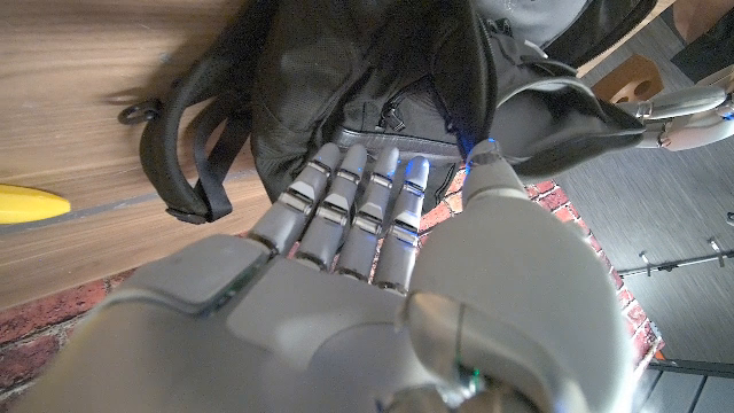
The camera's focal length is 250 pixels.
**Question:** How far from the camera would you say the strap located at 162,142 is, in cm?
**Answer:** 22.7 centimetres

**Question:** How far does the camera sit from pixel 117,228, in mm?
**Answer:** 384 millimetres

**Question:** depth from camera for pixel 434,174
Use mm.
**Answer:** 442 millimetres

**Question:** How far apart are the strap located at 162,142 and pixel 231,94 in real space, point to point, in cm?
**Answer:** 7.7 centimetres

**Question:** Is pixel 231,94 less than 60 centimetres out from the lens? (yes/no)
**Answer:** yes

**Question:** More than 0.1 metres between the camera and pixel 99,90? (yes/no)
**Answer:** yes

